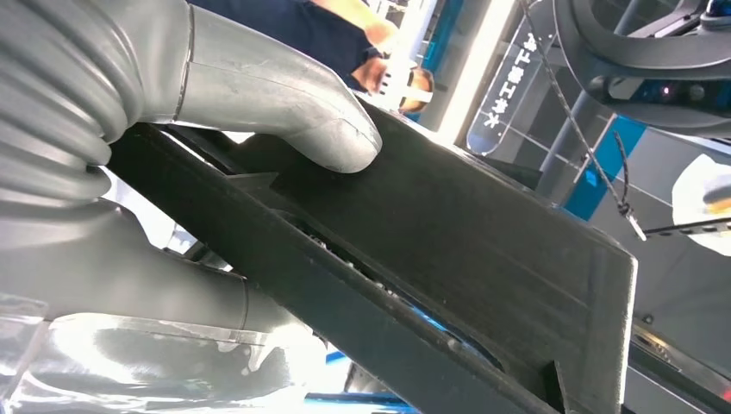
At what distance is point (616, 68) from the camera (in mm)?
267

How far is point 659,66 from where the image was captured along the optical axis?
0.818 feet

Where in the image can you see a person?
[361,42]

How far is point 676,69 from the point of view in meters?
0.242
